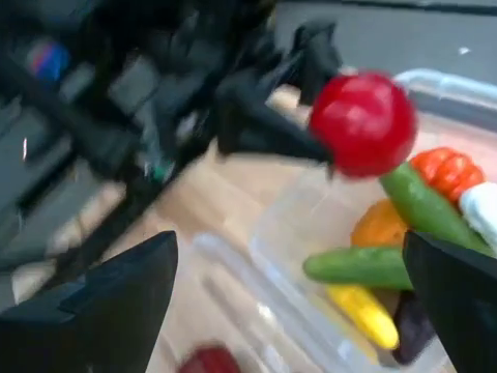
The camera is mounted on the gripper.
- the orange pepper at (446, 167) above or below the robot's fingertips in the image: above
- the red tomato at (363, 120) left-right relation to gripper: right
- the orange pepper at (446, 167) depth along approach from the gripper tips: 239 mm
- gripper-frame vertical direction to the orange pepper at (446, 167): down
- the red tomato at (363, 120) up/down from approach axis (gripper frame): up by 25 mm
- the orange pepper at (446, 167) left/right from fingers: right by 176 mm
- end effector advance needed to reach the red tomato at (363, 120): 91 mm
